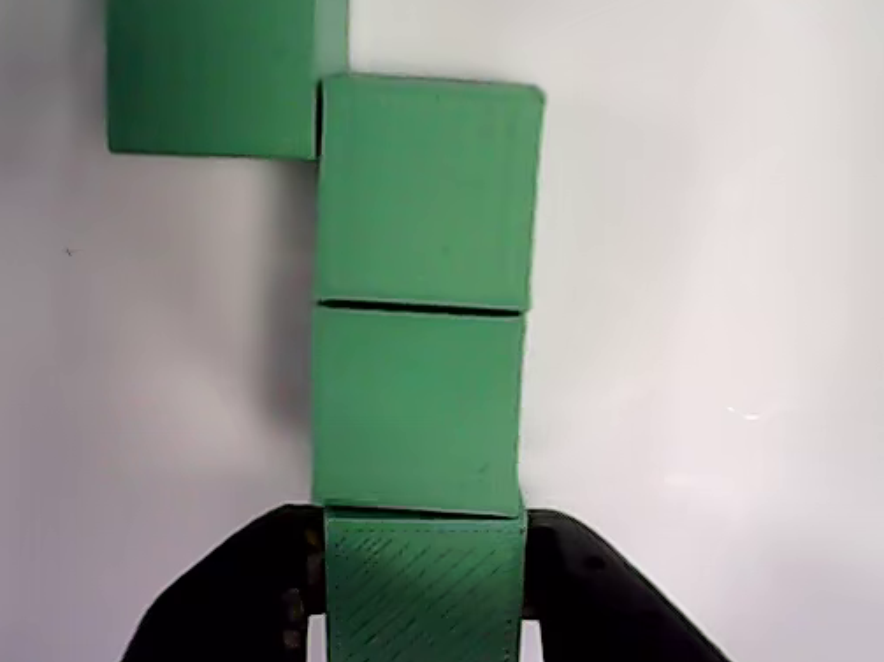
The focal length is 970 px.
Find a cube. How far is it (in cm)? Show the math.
Location: (429, 158)
Edge pixels: (422, 303), (434, 82)
Size in pixels = √((434 - 422)² + (303 - 82)²) = 221 px
Actual size ≈ 2.2 cm
Depth = focal length · actual size / size in pixels = 970 · 2.2 / 221 = 9.7 cm
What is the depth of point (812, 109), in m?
0.10
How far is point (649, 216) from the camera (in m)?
0.10
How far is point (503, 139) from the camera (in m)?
0.09
